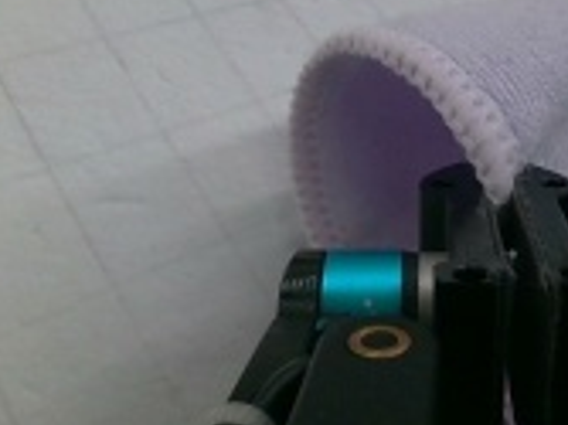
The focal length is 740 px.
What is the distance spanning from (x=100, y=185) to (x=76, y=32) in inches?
1.34

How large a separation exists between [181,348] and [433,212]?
4.5 cm

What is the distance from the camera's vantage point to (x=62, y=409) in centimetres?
10.8

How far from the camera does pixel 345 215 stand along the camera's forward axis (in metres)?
0.12

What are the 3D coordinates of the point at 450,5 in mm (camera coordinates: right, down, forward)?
(40, -50, 173)

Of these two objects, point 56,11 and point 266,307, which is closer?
point 266,307

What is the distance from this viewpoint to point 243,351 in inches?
4.63

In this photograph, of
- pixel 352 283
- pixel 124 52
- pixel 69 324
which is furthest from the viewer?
pixel 124 52

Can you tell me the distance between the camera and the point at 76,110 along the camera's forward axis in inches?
5.32

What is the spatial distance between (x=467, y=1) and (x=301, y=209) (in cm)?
8.9

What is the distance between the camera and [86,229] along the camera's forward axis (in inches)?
4.86

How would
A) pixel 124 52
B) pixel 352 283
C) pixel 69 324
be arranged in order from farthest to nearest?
pixel 124 52 > pixel 69 324 > pixel 352 283

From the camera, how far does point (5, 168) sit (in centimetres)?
12.6

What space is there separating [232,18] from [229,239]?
2.04 inches

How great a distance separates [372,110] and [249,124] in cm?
3.5

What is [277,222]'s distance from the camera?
0.12 metres

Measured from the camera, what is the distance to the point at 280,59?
5.96 inches

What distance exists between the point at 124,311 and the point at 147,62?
5.0 centimetres

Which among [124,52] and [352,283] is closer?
[352,283]

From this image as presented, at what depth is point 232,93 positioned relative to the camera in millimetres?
144

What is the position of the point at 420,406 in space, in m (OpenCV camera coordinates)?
(0.012, 0.016, 0.061)

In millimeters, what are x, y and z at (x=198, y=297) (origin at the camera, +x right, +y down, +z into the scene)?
(-13, 13, 121)

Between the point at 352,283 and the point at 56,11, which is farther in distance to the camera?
the point at 56,11
